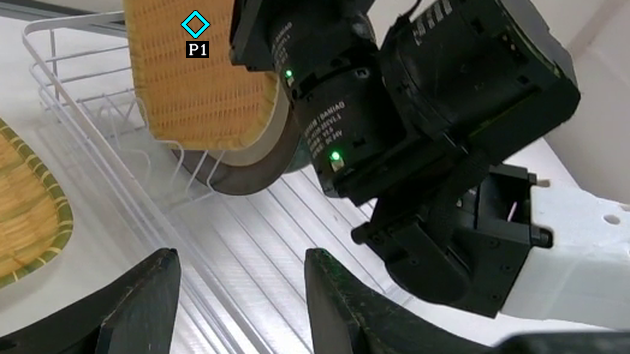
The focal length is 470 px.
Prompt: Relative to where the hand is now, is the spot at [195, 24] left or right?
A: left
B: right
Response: A: left

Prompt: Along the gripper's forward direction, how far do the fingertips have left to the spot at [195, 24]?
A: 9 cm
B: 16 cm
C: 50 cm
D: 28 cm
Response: D: 28 cm

